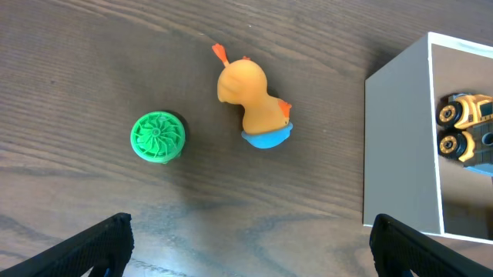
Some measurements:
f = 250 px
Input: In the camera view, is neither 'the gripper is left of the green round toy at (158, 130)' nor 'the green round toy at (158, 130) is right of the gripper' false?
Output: no
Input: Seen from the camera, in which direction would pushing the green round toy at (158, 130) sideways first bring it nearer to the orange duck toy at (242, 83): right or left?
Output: right
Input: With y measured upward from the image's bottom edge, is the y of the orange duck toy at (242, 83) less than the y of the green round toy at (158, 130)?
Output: no
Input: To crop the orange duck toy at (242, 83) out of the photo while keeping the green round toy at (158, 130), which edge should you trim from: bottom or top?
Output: top
